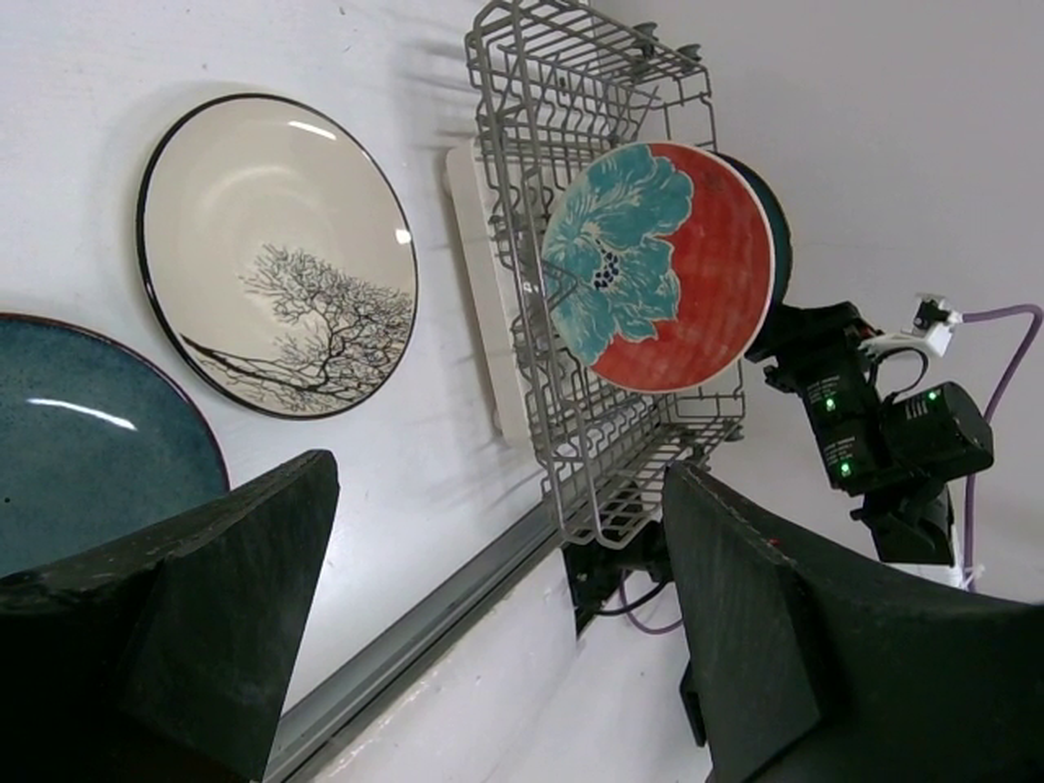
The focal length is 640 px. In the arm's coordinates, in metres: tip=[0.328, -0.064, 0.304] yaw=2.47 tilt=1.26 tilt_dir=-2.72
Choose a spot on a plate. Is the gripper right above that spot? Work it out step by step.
Plate: at (278, 260)
Spot straight below the gripper: (42, 468)
Offset right in the image ≈ 0.126 m
Offset up in the image ≈ 0.145 m
Image right, in the arm's axes = (cos(yaw), sin(yaw)) = (cos(2.47), sin(2.47)) = (-0.783, 0.622)
Image up, in the arm's axes = (-sin(yaw), cos(yaw)) = (-0.622, -0.783)
Move = offset right · image right + offset up · image up = 0.126 · (-0.783, 0.622) + 0.145 · (-0.622, -0.783) = (-0.189, -0.035) m
Goal = tip + move = (0.328, -0.064) + (-0.189, -0.035) = (0.139, -0.099) m
Distance to move = √((-0.189)² + (-0.035)²) = 0.192 m
Lined up (within 0.02 m)? 0.192 ≥ 0.02, so no
